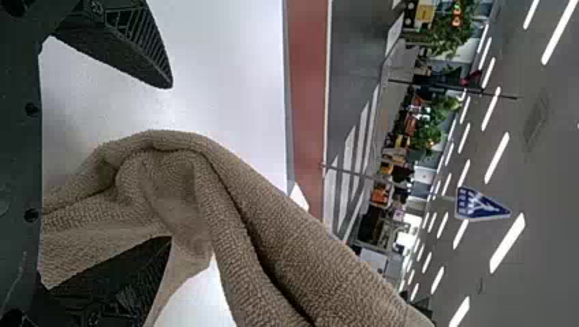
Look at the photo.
> Guess how far the surface at (492, 117) is from the lens.
716 centimeters
> Along the viewing direction, how far away is the surface at (78, 66)?
20 centimeters
> What is the Euclidean distance between the surface at (331, 134) and the surface at (346, 60)?
95 centimeters
